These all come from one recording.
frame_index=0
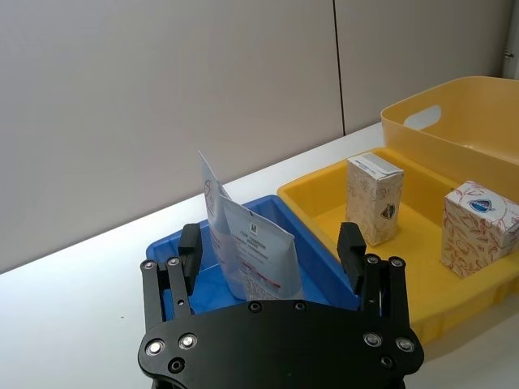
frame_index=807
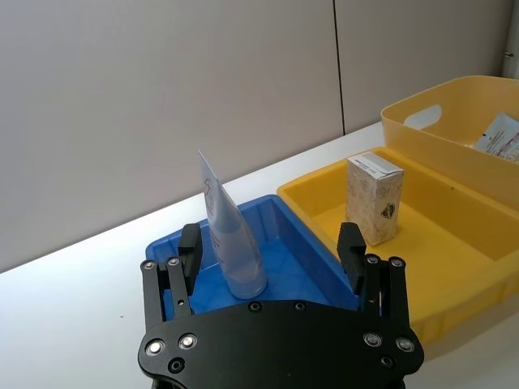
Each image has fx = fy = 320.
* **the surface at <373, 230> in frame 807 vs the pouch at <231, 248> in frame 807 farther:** the surface at <373, 230> in frame 807
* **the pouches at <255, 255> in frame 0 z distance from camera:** 22.8 centimeters
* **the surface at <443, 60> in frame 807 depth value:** 71.7 centimeters
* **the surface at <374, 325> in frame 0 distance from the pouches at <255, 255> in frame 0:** 12.4 centimeters
